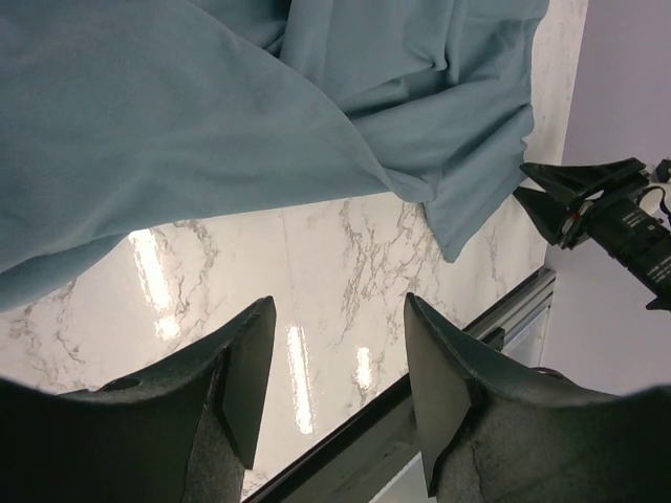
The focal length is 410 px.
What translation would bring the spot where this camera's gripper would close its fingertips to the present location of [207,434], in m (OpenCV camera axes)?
(-0.023, 0.015, -0.073)

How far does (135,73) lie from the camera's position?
176mm

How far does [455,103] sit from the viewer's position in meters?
0.36

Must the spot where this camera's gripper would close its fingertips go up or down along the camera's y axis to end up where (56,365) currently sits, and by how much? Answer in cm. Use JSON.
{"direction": "down", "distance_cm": 4.1}

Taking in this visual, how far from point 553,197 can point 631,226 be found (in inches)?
3.82

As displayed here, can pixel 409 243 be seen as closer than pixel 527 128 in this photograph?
Yes

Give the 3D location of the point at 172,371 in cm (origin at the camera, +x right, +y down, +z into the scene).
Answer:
(-3.3, 2.3, 8.1)

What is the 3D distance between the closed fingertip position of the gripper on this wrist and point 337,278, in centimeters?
19.9

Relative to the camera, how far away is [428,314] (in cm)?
12.0

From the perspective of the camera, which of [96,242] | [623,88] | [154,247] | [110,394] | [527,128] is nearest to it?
[110,394]

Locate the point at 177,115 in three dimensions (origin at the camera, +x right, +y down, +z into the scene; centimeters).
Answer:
(-8.0, -6.7, 19.9)

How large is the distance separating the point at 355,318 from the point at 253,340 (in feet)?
0.90

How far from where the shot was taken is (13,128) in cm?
15.2

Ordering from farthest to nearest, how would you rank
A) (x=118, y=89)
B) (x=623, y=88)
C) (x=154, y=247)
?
(x=623, y=88), (x=154, y=247), (x=118, y=89)

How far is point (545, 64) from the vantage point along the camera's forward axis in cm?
50.1

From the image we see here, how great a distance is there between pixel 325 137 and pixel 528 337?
0.63m

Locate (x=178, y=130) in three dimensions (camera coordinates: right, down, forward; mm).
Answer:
(-83, -63, 208)

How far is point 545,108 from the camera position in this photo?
1.757 feet

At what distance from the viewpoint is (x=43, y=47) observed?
153mm

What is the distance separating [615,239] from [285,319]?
0.36 metres

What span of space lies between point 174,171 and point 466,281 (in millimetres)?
388

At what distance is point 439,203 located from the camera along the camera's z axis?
1.342 feet

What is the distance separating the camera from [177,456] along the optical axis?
0.06 metres

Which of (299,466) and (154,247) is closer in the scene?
(154,247)

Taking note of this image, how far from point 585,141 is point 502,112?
293 millimetres

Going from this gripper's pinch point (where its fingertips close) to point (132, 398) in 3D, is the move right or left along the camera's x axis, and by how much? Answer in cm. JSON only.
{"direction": "left", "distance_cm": 2.8}
